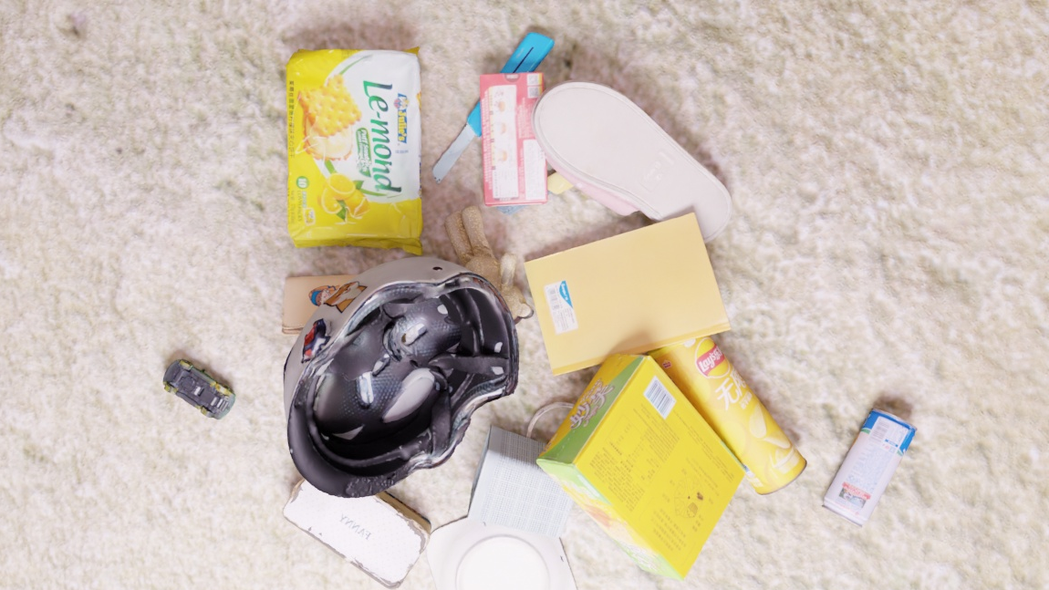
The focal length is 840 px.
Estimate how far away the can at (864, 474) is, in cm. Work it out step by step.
Edges: (895, 416), (842, 516)
Real span ≈ 13.4 cm
Span in pixels = sqrt((895 - 842)^2 + (516 - 416)^2) = 113 px
Depth = focal length * real span / span in pixels = 840 * 13.4 / 113 = 99.6 cm
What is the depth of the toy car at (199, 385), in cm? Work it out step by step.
Edges: (166, 368), (230, 409)
Real span ≈ 9.1 cm
Span in pixels = sqrt((230 - 166)^2 + (409 - 368)^2) = 76 px
Depth = focal length * real span / span in pixels = 840 * 9.1 / 76 = 100.6 cm
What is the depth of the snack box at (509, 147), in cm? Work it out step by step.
Edges: (511, 73), (516, 205)
Real span ≈ 15.7 cm
Span in pixels = sqrt((516 - 511)^2 + (205 - 73)^2) = 132 px
Depth = focal length * real span / span in pixels = 840 * 15.7 / 132 = 99.9 cm
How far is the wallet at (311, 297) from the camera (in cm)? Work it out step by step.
Edges: (283, 333), (342, 275)
Real span ≈ 9.9 cm
Span in pixels = sqrt((342 - 283)^2 + (333 - 275)^2) = 83 px
Depth = focal length * real span / span in pixels = 840 * 9.9 / 83 = 100.2 cm
